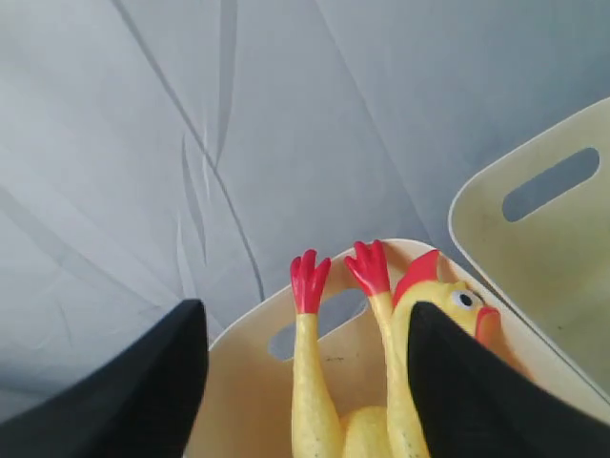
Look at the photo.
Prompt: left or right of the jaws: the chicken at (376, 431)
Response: right

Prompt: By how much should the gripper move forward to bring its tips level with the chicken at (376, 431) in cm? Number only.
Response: 10.1

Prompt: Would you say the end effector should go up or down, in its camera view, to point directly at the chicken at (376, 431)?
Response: down

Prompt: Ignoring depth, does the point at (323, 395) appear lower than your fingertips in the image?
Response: yes

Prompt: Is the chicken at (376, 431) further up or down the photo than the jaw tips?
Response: down

